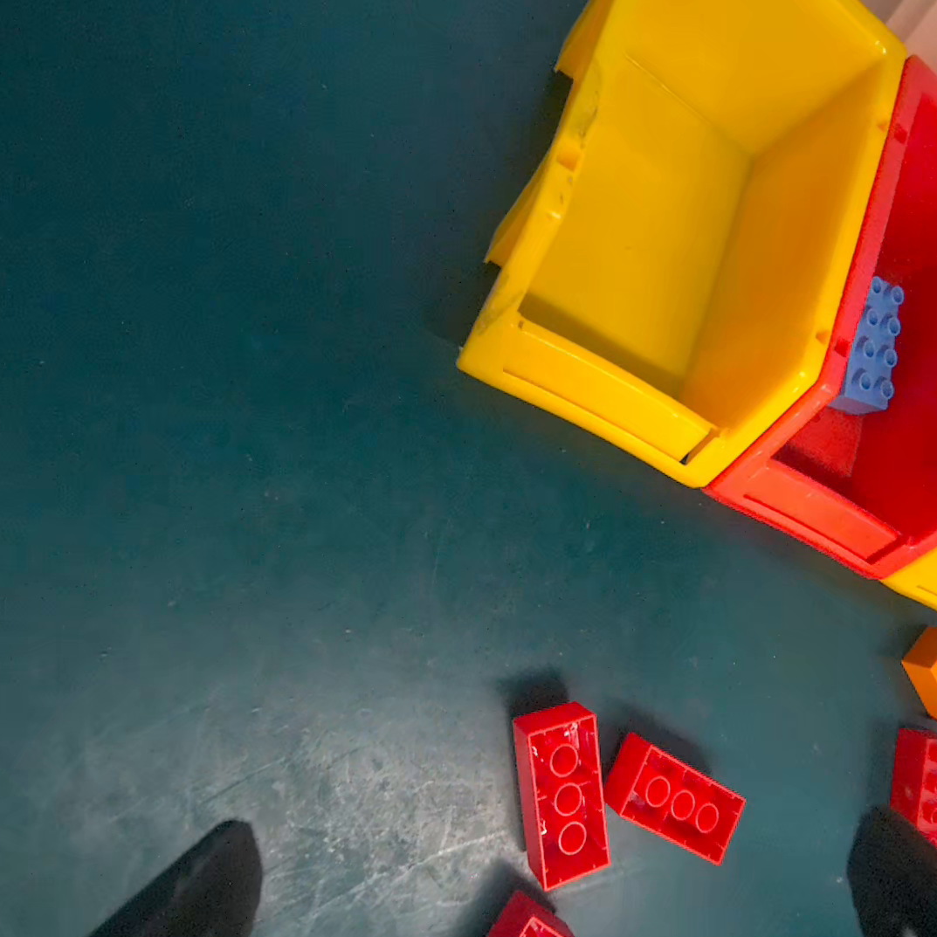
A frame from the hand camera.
(1) Which vertical edge of the picture, left or right, is nearest to the blue brick located at (870,390)?
Solution: right
(2) Someone sees this photo directly on a screen. Which half, left or right, should they look at to find the blue brick located at (870,390)?
Solution: right
